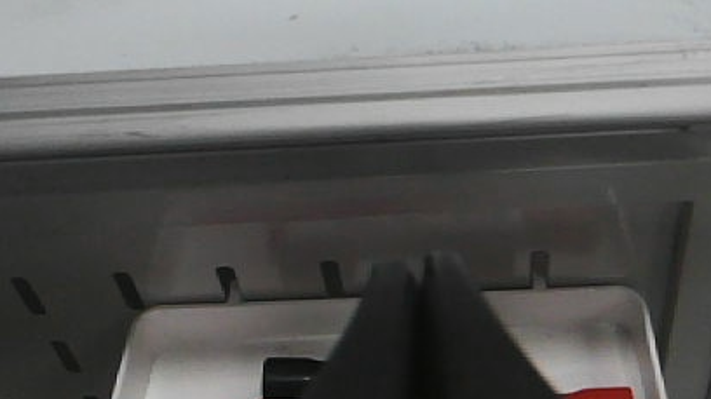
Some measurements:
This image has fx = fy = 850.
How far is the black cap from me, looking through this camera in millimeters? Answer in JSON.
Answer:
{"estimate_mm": 331}
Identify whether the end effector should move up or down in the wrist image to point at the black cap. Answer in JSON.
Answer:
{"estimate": "down"}
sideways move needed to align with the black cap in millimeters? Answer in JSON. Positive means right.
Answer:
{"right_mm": -50}
